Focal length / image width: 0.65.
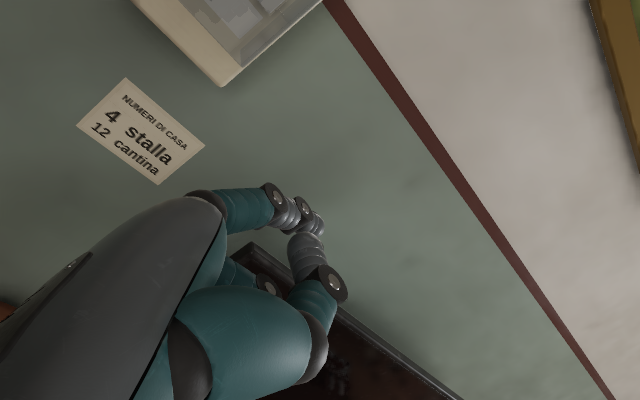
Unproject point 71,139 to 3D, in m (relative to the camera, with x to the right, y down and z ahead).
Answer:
(-0.299, -0.073, 0.510)

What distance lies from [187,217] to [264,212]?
53 mm

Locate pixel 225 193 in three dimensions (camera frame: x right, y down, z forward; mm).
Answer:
(-34, -2, 152)

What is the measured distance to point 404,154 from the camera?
60.2cm

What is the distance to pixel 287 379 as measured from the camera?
0.12 m

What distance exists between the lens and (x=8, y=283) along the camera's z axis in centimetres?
62.7

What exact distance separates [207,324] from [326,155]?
0.50 meters

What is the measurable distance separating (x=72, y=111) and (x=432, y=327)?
74.2cm

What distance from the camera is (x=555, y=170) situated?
0.67m

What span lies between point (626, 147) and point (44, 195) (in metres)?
0.85

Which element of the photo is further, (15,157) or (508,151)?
(508,151)

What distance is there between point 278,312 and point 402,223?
1.937 ft

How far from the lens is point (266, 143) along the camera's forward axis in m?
0.56

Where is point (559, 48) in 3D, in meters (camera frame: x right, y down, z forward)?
(0.307, -0.194, 0.543)

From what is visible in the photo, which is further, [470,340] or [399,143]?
[470,340]

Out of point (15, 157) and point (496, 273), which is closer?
point (15, 157)

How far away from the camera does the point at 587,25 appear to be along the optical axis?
0.53 metres

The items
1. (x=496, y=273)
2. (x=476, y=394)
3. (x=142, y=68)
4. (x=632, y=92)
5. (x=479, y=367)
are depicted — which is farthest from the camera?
(x=476, y=394)

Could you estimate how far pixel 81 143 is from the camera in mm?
515

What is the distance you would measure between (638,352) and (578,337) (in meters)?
0.25

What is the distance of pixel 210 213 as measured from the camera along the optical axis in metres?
0.13

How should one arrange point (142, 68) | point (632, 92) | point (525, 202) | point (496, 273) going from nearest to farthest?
point (142, 68) < point (632, 92) < point (525, 202) < point (496, 273)

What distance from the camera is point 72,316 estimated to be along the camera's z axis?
8.0cm
